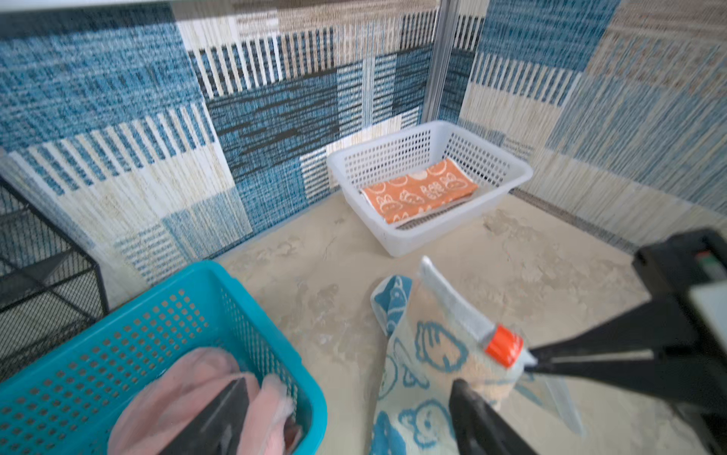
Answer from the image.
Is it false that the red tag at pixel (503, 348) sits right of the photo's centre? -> no
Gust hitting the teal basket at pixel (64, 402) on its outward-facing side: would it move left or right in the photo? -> right
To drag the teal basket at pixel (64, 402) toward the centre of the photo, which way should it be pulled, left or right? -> right
